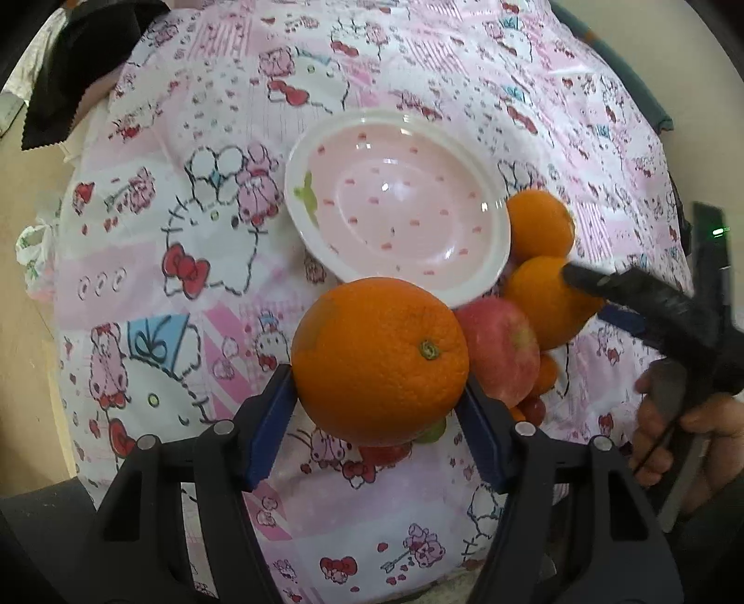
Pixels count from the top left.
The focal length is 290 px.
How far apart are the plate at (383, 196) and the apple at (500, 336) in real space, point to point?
around 0.152 m

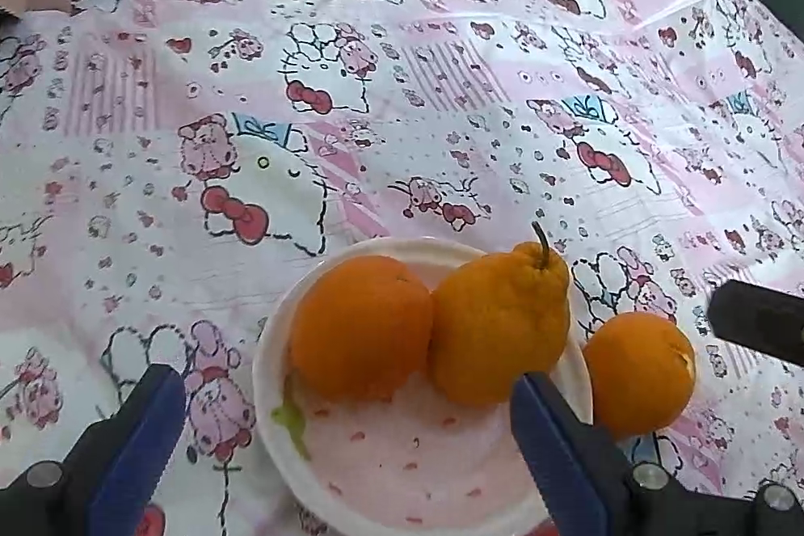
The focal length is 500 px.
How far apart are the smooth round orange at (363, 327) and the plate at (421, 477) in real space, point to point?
around 0.100 m

